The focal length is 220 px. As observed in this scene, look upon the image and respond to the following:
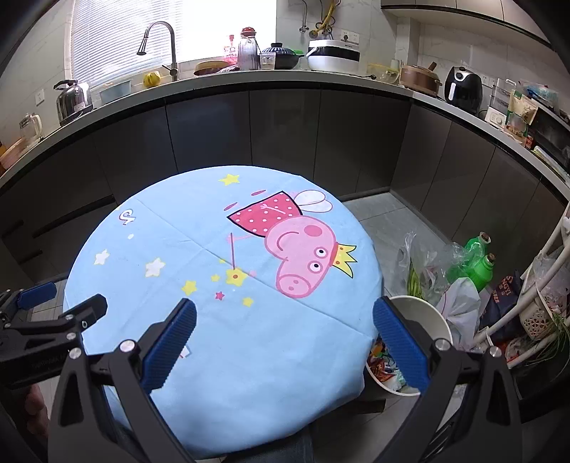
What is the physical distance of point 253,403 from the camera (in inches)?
6.72

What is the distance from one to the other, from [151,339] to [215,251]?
25.7 cm

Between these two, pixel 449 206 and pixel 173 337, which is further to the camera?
pixel 449 206

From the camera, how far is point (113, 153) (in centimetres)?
63.6

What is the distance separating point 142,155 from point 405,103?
1449 mm

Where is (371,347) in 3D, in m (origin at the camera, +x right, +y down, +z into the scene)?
(0.103, 0.133, 0.224)

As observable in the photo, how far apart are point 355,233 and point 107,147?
93.9 cm

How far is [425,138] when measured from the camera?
1.042m

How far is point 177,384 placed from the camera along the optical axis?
17.6cm

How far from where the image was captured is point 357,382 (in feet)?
0.646

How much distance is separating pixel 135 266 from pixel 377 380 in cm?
41.6

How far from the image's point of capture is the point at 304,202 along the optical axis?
40.9 cm

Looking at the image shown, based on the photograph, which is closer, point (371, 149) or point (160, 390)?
point (160, 390)

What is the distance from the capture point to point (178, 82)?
58.5 cm

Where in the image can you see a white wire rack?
(543, 282)

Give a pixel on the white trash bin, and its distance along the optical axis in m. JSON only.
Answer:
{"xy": [426, 313], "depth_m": 0.355}

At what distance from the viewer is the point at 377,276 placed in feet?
0.951

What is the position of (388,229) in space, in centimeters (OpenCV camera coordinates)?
(62.1, -4.7, 122.0)

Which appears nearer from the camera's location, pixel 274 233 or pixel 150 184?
pixel 274 233
